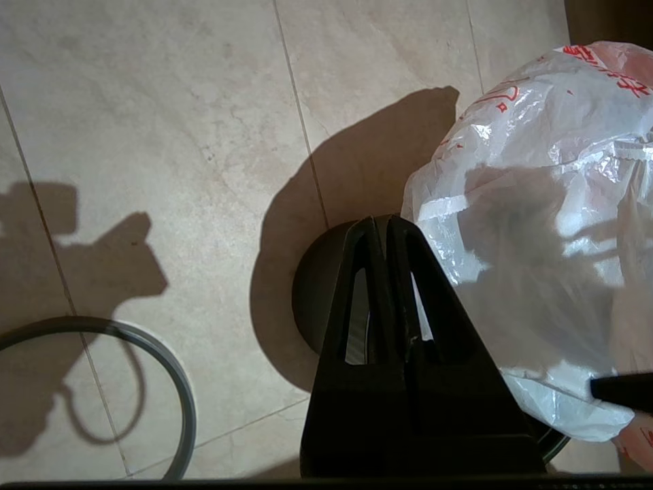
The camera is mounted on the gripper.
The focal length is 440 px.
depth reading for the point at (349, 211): 59.7 centimetres.
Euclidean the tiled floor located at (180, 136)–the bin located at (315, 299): 24.4 centimetres.
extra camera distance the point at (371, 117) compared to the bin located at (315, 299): 8.0 centimetres.
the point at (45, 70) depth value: 44.7 centimetres.
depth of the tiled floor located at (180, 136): 51.2 centimetres.
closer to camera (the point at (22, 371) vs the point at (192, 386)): The point at (22, 371).
